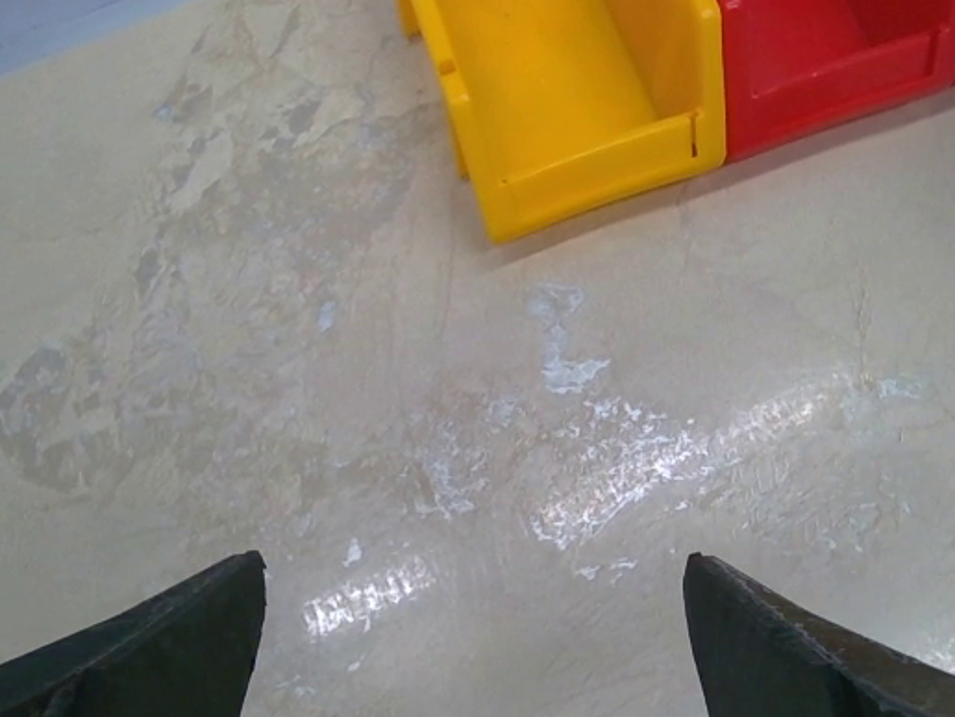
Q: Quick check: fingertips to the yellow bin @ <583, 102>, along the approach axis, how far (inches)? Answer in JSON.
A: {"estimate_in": 12.2}
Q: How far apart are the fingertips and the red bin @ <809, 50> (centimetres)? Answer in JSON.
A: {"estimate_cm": 37.2}
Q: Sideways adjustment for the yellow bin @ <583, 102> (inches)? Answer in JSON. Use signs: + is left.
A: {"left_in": -1.9}
